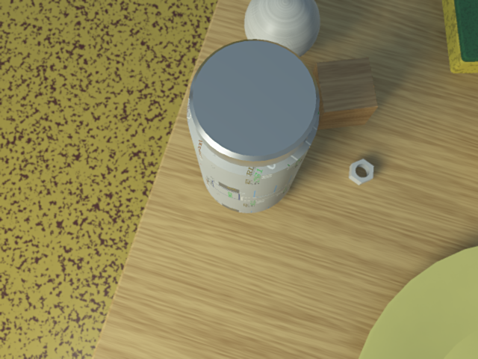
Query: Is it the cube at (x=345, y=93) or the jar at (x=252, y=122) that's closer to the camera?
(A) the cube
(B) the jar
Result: B
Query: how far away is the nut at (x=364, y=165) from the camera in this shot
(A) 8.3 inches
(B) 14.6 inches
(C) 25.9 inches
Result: B
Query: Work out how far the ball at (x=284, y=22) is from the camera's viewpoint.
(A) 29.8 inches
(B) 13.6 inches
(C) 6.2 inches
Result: B
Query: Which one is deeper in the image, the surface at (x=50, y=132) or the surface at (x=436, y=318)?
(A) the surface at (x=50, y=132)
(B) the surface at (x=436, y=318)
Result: A
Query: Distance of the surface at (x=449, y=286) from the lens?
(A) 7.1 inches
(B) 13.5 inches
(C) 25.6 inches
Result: B
